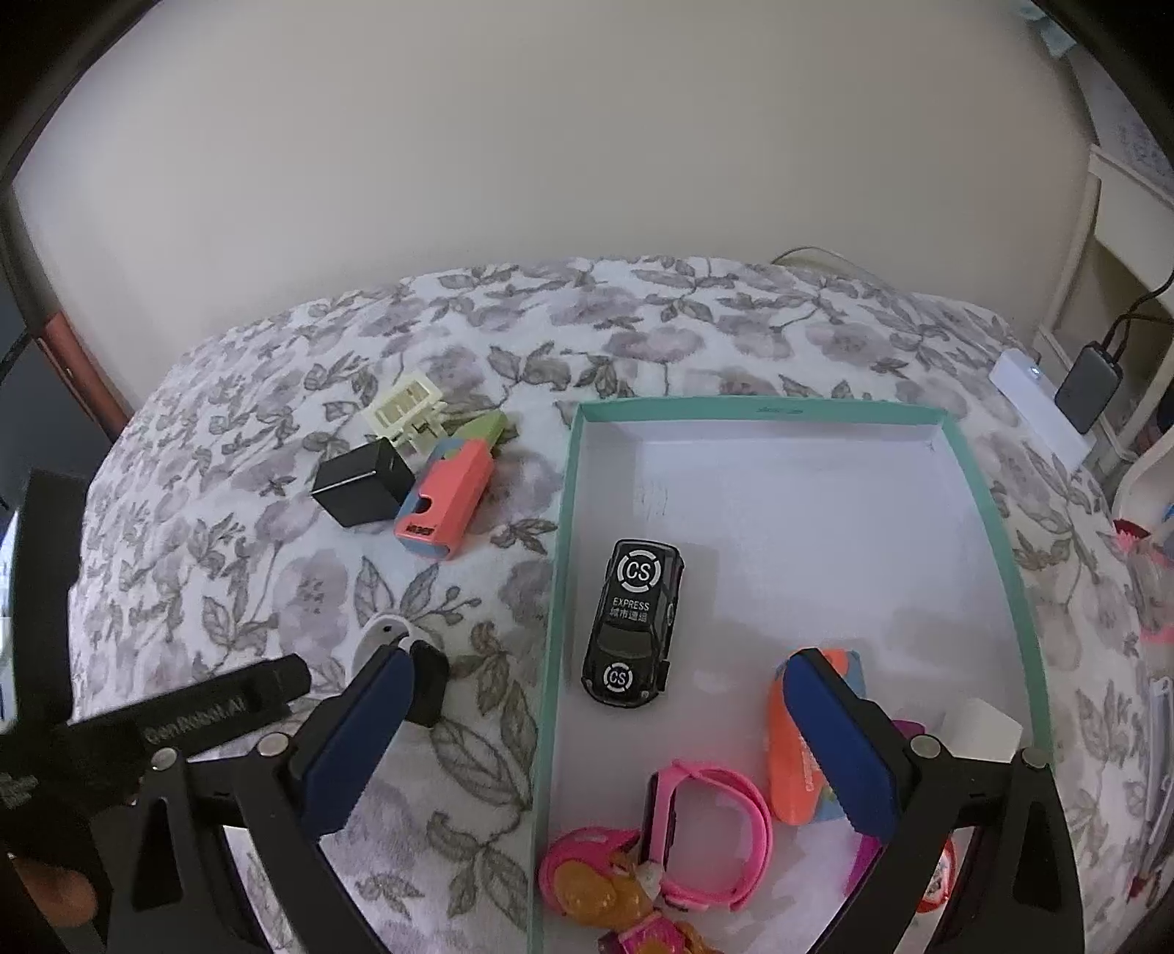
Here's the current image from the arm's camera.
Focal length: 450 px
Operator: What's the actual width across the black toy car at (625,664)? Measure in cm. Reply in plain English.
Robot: Measured across, the black toy car at (625,664) comes to 3.1 cm.
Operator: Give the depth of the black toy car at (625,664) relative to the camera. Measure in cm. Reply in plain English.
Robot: The z-distance from the camera to the black toy car at (625,664) is 17.1 cm.
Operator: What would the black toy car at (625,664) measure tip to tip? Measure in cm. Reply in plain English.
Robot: In the real world, the longest dimension of the black toy car at (625,664) is about 6.9 cm.
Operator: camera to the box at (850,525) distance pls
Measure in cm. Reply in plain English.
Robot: Relative to the camera, the box at (850,525) sits at a depth of 21.1 cm.
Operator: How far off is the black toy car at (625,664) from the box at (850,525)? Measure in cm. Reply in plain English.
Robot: The 3D distance between the box at (850,525) and the black toy car at (625,664) comes to 13.9 cm.
